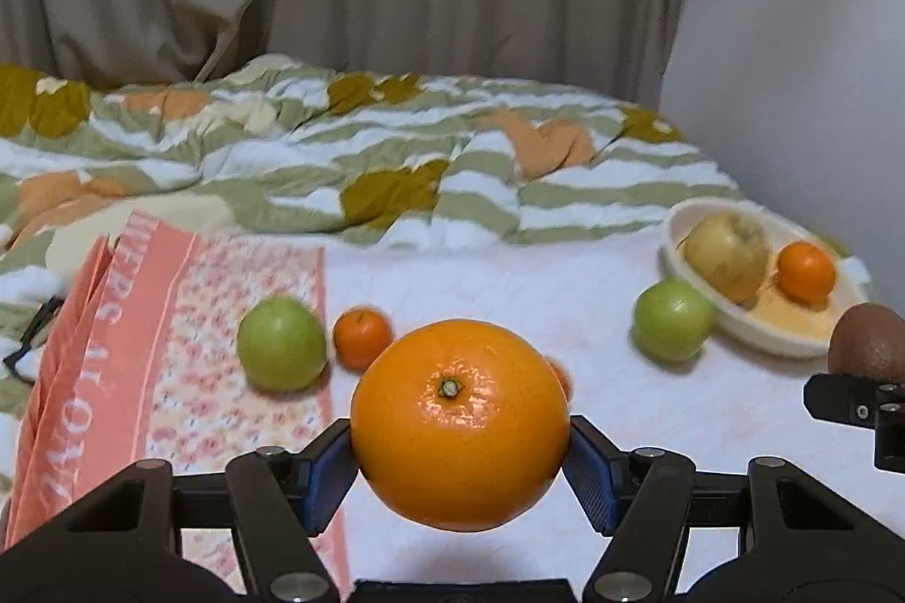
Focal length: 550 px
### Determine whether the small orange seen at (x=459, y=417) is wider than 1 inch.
Yes.

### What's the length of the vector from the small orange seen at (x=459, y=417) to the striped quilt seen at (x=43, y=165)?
Approx. 39 inches.

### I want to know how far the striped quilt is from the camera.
Approx. 28 inches.

